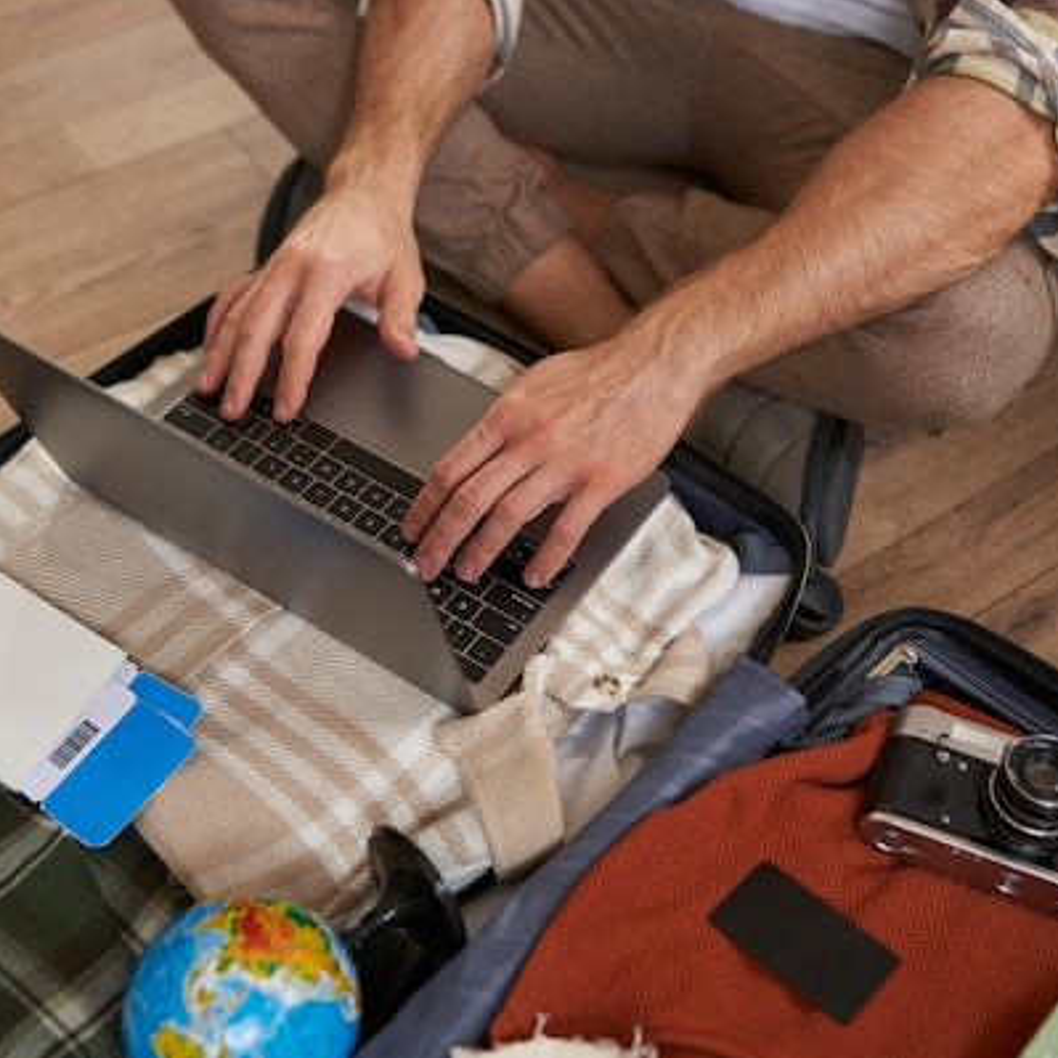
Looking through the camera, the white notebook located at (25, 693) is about one hundred seventeen centimetres away.
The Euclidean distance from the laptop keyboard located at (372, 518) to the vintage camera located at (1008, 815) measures thirty-seven centimetres.
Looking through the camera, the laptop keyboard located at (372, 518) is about one hundred twenty-three centimetres away.
